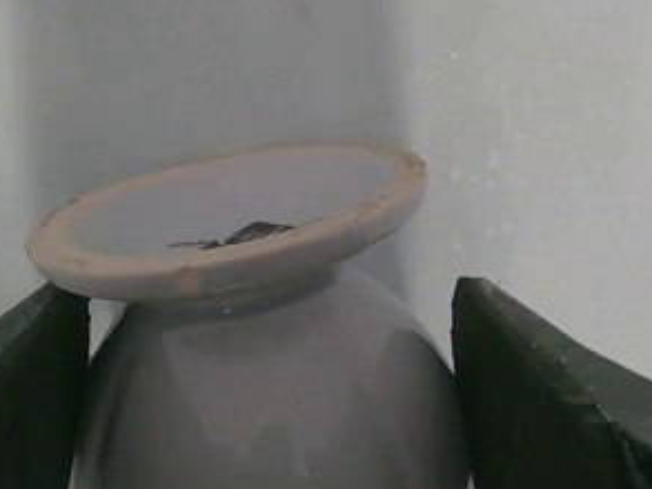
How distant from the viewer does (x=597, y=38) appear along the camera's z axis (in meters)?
0.171

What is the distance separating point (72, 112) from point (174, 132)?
2.0 cm

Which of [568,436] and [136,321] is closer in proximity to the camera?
[568,436]

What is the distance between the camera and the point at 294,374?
0.120 metres

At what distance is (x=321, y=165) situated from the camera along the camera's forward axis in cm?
16.8

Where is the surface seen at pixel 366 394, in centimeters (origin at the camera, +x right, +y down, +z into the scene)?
(0.5, 2.1, 12.3)

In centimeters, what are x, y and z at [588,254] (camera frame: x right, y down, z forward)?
(5.6, 0.2, 19.0)

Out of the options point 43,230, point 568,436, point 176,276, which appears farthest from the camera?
point 43,230

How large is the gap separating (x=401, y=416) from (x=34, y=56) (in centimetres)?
9.8

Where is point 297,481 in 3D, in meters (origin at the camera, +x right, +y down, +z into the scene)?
(-0.004, 0.031, 0.117)

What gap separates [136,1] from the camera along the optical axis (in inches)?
6.34

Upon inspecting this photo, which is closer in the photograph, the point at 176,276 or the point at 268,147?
the point at 176,276

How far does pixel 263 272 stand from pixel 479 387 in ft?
0.126

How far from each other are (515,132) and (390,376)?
0.071 metres

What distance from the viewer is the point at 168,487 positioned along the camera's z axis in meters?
0.119

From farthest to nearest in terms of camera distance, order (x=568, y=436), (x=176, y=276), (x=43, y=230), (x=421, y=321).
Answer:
1. (x=421, y=321)
2. (x=43, y=230)
3. (x=176, y=276)
4. (x=568, y=436)

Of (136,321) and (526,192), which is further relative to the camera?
(526,192)

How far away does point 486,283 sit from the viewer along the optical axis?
0.140 metres

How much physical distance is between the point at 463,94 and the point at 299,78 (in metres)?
0.033

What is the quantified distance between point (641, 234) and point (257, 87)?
0.288ft

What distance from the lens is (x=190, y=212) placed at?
0.165 m

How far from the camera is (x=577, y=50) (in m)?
0.172

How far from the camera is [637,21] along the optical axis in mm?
171
